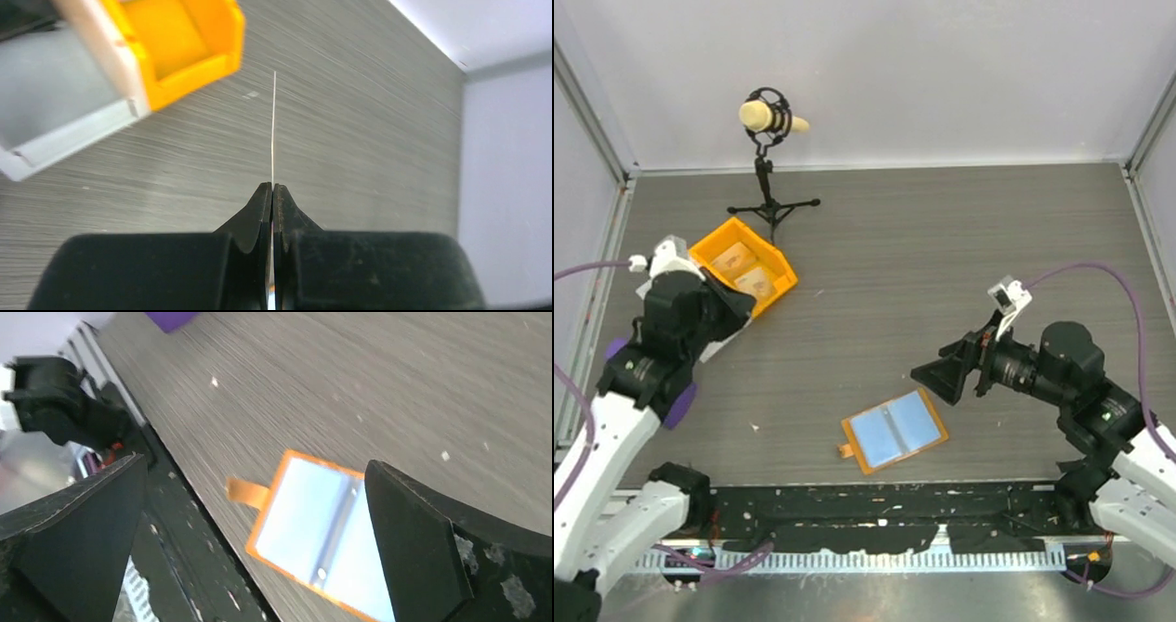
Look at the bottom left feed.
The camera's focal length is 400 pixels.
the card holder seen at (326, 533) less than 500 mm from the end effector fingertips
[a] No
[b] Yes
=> [b]
